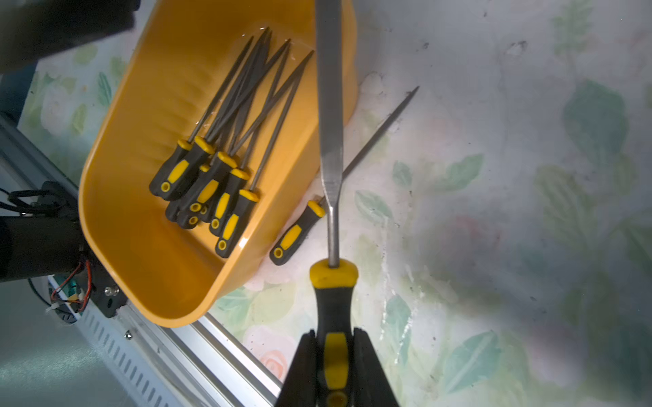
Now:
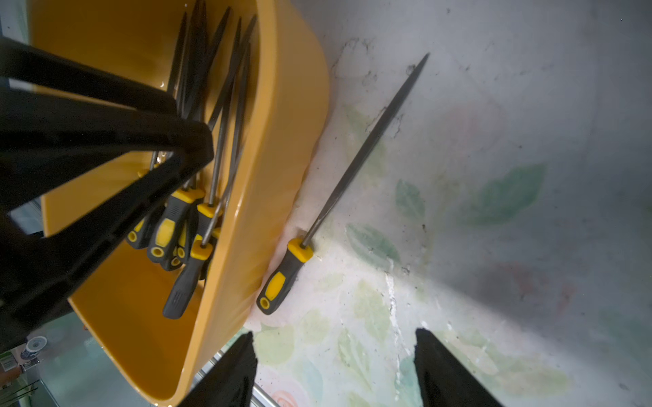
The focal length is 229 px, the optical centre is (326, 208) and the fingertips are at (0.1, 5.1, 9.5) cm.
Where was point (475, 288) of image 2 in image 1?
[444, 235]
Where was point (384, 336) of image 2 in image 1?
[375, 281]
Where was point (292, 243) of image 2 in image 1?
[311, 201]
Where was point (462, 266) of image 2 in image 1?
[435, 220]
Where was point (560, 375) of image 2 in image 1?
[497, 297]
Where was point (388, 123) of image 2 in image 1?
[391, 123]
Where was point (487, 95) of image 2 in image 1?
[451, 112]
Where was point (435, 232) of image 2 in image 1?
[418, 196]
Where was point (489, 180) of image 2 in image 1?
[452, 162]
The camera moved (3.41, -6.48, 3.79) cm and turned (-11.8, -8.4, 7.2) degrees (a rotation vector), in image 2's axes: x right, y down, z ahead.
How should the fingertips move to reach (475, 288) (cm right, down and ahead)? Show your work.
Same point in image 1: (444, 235)
Lens distortion: small
Without the rotation = (444, 235) rotated by (11.8, 8.4, -7.2) degrees = (491, 169)
Disparity in y = 169 - 288 = -119 px
Pixels from centre = 169 - 208 = -39 px
Depth = (focal length * move down - pixels from centre * move ahead) / disparity = (229 * (-6.48) - (-39) * 3.79) / (-119) = (-1483.92 - (-147.81)) / (-119) = -1336.11 / (-119) = 11.2 cm
Right of the camera ≈ 7.3 cm
Down from the camera ≈ 3.6 cm
Offset = (right, down, depth) - fingertips = (7.3, 3.6, 11.2) - (0.1, 5.1, 9.5) = (7.2, -1.5, 1.7) cm
Between the fingers? no
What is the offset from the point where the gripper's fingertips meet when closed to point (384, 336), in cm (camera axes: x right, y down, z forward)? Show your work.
Same point in image 1: (375, 281)
Lens distortion: small
Without the rotation = (375, 281) rotated by (11.8, 8.4, -7.2) degrees = (415, 225)
Disparity in y = 225 - 336 = -111 px
Pixels from centre = 225 - 208 = 17 px
Depth = (focal length * move down - pixels from centre * move ahead) / disparity = (229 * (-6.48) - 17 * 3.79) / (-111) = (-1483.92 - 64.43) / (-111) = -1548.35 / (-111) = 13.9 cm
Right of the camera ≈ 3.5 cm
Down from the camera ≈ 7.2 cm
Offset = (right, down, depth) - fingertips = (3.5, 7.2, 13.9) - (0.1, 5.1, 9.5) = (3.4, 2.1, 4.4) cm
Between the fingers? no
